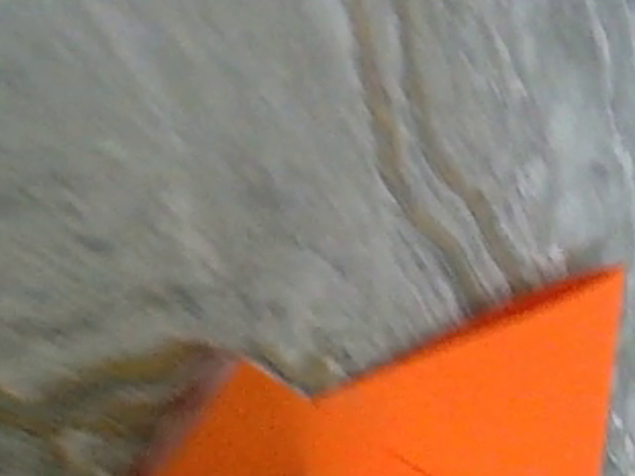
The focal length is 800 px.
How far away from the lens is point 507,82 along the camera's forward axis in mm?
100

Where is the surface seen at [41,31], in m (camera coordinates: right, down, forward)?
(-0.021, -0.016, 0.061)

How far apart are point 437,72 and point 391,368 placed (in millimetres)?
35

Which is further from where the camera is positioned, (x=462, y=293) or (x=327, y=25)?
(x=462, y=293)

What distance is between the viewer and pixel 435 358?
10.1 centimetres

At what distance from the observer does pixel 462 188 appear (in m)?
0.099

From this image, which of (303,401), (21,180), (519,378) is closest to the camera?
(21,180)

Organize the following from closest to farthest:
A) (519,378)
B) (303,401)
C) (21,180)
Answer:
(21,180) < (303,401) < (519,378)

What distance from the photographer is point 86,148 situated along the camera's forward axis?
0.066 meters

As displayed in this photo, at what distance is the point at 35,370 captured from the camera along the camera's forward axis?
0.220ft

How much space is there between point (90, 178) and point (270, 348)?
0.091ft

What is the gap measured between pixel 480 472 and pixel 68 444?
64 mm

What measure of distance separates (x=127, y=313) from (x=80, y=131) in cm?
1.7

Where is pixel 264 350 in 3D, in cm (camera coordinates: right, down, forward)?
(-0.6, 1.2, 8.4)

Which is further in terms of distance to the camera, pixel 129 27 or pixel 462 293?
pixel 462 293

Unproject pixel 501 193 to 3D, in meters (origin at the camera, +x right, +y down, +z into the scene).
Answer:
(0.024, -0.006, 0.104)

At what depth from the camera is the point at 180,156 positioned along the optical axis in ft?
0.235

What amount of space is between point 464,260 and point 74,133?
55mm

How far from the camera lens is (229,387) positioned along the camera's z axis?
81 mm

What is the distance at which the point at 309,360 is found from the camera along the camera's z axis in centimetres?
8.8

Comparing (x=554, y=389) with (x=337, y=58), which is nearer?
(x=337, y=58)

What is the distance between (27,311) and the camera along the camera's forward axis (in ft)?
0.215

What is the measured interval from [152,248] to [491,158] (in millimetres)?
48
